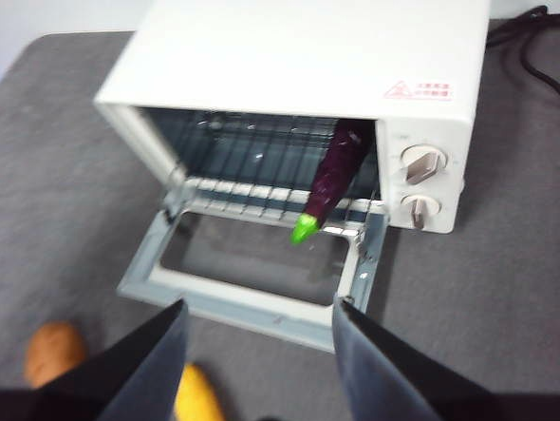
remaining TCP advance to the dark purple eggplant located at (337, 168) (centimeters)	30.2
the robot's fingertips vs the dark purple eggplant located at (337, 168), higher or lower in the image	lower
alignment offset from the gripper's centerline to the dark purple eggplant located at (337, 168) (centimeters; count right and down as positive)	[7.4, 2.8]
